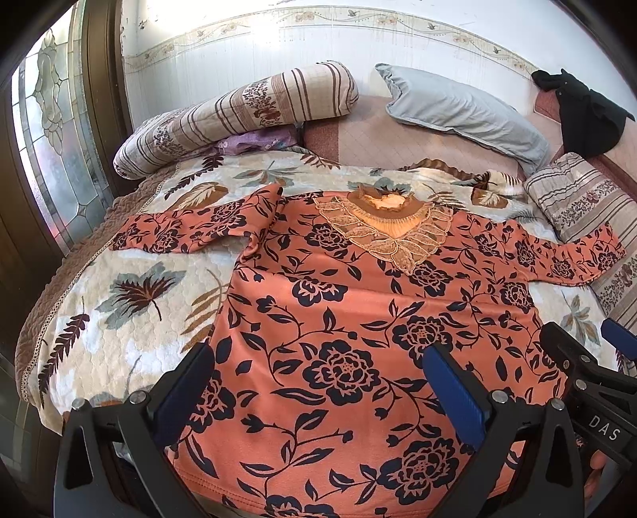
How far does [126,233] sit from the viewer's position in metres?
0.400

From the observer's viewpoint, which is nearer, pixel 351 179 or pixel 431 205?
pixel 431 205

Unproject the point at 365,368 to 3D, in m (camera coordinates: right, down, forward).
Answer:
(0.050, 0.097, 0.236)

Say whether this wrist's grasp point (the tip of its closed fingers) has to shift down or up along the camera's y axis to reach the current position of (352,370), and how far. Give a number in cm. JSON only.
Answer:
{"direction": "down", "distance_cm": 6.4}

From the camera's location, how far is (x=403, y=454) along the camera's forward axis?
0.558ft

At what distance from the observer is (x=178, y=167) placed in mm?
600

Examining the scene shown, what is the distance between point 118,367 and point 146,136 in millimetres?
618

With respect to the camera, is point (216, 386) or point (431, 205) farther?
point (431, 205)

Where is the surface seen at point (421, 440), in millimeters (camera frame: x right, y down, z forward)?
(99, 158, 178)

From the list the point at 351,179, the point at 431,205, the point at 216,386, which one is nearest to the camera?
the point at 216,386

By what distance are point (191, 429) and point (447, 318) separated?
32.3 cm

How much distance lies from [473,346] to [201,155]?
782 millimetres

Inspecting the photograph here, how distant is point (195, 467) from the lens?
0.513 ft

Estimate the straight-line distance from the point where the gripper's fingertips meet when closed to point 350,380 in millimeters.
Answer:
124

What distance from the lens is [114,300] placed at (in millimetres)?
281

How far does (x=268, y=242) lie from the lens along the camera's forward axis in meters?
0.379

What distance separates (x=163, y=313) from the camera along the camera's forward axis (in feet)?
0.914

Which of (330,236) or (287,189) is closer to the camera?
(330,236)

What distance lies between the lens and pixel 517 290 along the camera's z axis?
0.995 feet

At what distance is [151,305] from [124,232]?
0.258 meters

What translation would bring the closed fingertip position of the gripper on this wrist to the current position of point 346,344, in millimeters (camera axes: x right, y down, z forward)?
(31, 42, 126)

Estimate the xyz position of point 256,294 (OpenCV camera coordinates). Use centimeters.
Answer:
(-7.7, 2.6, 30.4)

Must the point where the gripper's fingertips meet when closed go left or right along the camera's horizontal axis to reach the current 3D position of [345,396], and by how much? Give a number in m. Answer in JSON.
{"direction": "right", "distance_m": 0.027}

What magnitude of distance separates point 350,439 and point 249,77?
1.112 metres

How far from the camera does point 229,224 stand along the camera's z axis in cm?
32.5

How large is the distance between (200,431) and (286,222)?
35.0 cm

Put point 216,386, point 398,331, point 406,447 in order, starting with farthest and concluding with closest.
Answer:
point 398,331
point 216,386
point 406,447
